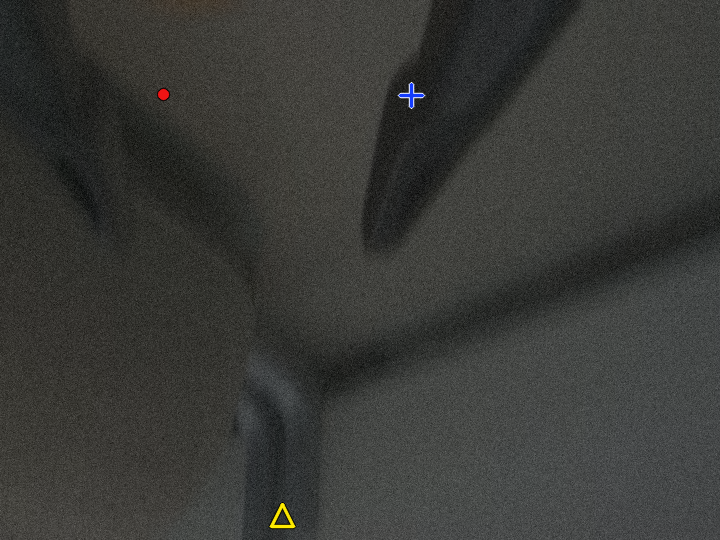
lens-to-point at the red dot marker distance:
487 millimetres.
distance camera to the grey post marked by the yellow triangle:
671 millimetres.
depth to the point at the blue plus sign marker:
89 millimetres.
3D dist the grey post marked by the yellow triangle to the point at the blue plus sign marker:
667 millimetres.
